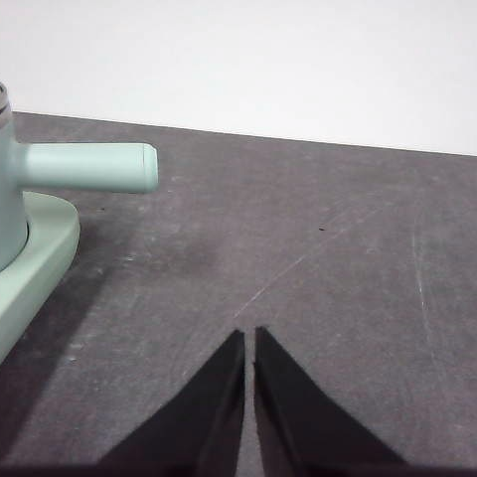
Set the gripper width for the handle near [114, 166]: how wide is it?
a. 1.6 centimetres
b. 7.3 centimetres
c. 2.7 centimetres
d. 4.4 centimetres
c
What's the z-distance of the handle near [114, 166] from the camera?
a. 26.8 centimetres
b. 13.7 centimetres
a
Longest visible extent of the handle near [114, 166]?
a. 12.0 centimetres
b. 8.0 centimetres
b
